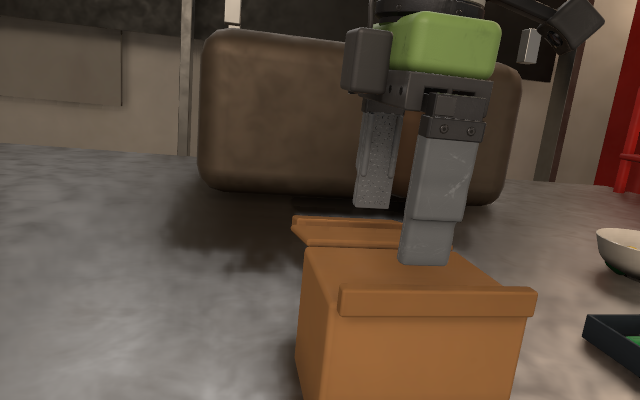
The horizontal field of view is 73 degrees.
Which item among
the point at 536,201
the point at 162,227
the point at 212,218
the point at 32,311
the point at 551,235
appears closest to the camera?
the point at 32,311

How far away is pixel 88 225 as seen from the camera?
0.64 m

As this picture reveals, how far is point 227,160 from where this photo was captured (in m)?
0.88

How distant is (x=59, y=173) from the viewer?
97.1cm

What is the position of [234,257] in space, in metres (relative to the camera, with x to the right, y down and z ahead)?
(-0.113, 0.076, 0.575)

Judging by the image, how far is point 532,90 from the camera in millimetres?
3015

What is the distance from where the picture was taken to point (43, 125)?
251.2cm

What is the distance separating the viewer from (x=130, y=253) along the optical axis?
55.3 cm

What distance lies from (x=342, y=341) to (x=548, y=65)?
118.49 inches

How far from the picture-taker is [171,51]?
254.4 cm

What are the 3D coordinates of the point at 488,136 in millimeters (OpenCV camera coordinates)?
(375, -141, 968)

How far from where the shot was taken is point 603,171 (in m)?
2.49

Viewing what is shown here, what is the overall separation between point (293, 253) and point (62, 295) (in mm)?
284

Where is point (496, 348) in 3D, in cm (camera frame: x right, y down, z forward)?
(11.1, 9.3, 27.4)

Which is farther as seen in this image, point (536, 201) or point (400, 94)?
point (536, 201)

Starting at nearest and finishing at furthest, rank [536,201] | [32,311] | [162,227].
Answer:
[32,311] → [162,227] → [536,201]

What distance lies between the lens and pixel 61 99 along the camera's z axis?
245.3cm

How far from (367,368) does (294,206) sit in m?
0.64

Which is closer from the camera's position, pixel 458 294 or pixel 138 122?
pixel 458 294

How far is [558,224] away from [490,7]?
2.07m

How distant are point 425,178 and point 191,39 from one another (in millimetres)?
2141

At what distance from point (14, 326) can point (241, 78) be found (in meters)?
0.60

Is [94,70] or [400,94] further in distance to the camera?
[94,70]
